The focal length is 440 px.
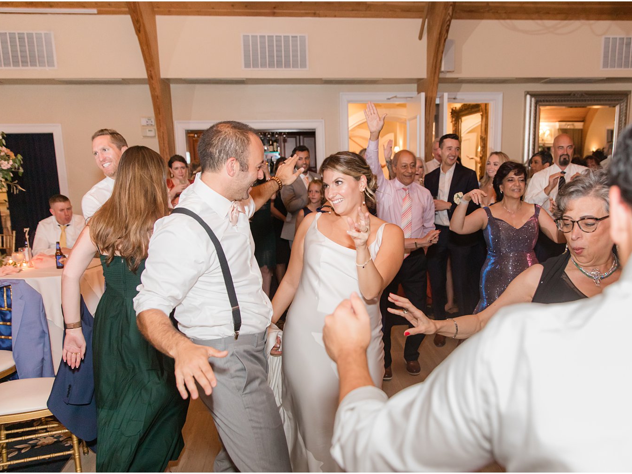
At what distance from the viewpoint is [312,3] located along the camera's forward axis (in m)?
5.95

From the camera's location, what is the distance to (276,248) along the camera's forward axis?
4.98 metres

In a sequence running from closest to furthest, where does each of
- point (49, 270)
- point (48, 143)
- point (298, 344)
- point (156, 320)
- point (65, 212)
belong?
point (156, 320) < point (298, 344) < point (49, 270) < point (65, 212) < point (48, 143)

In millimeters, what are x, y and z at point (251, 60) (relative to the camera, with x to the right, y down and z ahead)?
(-905, -2478, 6103)

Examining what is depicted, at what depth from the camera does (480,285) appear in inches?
116

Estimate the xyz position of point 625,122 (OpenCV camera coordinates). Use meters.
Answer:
(4.98, -1.85, 7.18)

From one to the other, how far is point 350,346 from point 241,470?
91cm

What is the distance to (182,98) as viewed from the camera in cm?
645

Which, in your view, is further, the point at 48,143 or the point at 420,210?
the point at 48,143

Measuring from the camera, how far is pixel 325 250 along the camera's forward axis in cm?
197

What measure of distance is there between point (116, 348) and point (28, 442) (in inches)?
51.5

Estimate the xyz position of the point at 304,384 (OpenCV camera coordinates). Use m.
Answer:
(-0.05, 0.62, 1.84)

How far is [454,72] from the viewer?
21.3 feet

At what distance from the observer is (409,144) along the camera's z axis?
22.6 ft

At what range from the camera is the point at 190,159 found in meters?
7.17

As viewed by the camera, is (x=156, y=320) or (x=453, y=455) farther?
(x=156, y=320)

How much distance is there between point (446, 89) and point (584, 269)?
5914 millimetres

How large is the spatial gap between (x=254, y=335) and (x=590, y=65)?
7.34m

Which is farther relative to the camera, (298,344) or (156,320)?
(298,344)

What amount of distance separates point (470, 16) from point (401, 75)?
1.29 meters

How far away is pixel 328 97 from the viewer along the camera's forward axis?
6.75m

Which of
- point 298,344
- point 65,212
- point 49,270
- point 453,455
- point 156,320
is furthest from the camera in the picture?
point 65,212

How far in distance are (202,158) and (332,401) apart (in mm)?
1107
